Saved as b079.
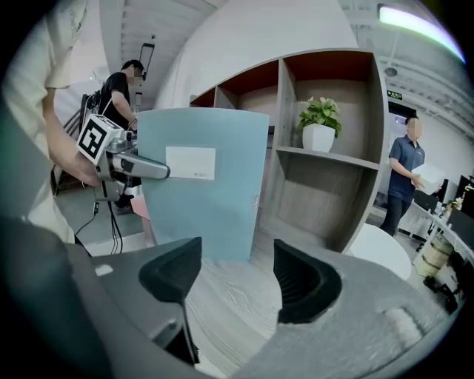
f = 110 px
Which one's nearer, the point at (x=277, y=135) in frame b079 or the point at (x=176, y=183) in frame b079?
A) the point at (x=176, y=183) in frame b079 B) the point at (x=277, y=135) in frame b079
A)
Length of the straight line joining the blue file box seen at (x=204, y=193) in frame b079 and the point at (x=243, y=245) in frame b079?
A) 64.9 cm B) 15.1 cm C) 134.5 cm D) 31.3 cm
B)
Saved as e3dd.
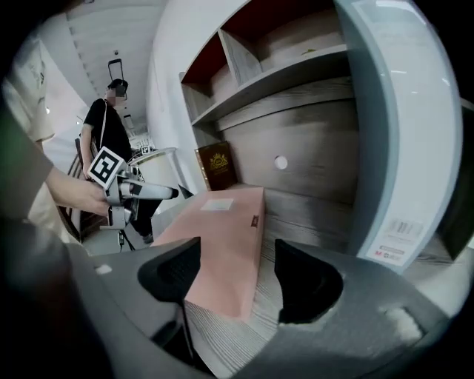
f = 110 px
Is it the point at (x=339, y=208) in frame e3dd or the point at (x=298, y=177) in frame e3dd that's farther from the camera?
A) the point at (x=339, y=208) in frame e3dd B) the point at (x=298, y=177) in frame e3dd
B)
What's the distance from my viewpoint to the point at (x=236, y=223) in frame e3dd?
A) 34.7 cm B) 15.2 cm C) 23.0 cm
C)
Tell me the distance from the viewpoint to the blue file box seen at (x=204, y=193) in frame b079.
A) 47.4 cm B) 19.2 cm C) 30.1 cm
B)
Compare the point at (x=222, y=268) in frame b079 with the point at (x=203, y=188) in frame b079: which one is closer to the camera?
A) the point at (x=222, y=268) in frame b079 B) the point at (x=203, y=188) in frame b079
B)
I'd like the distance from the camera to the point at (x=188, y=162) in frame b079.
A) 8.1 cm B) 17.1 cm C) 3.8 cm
B)
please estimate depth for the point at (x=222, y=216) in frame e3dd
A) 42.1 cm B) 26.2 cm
B)
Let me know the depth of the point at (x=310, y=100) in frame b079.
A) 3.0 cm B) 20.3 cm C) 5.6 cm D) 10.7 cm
B)
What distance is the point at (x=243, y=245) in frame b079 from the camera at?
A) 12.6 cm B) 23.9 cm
B)
